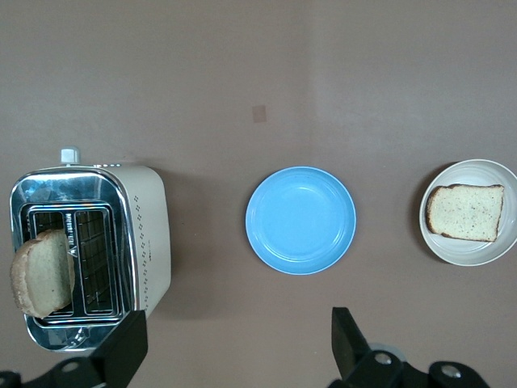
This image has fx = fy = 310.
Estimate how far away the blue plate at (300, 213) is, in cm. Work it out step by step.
Real size ≈ 19.9 cm
Edges: (245, 220), (355, 220)
Size in the image = 355 - 245 = 110 px
Depth = focal length · real size / size in the image = 310 · 19.9 / 110 = 56.1 cm
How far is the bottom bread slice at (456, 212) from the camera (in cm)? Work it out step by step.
Real size ≈ 13.8 cm
Edges: (426, 212), (501, 212)
Size in the image = 501 - 426 = 75 px
Depth = focal length · real size / size in the image = 310 · 13.8 / 75 = 57.0 cm
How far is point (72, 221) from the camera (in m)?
0.40
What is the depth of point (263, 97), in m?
0.56
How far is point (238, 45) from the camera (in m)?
0.54
